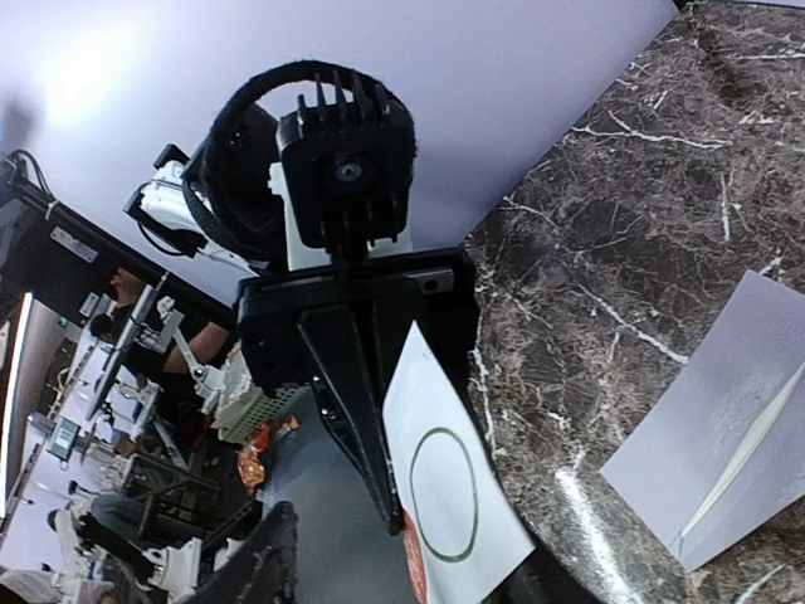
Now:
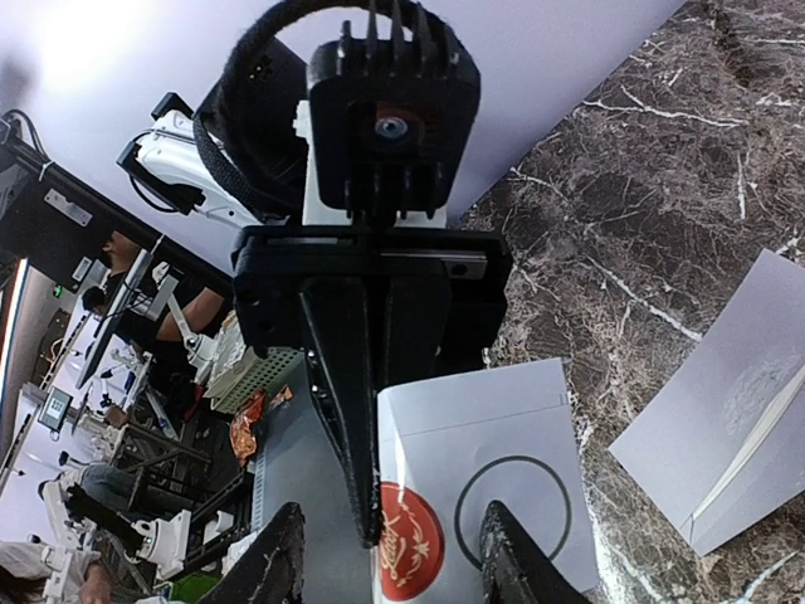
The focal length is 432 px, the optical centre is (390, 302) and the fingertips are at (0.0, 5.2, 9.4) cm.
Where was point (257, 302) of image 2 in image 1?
[261, 342]
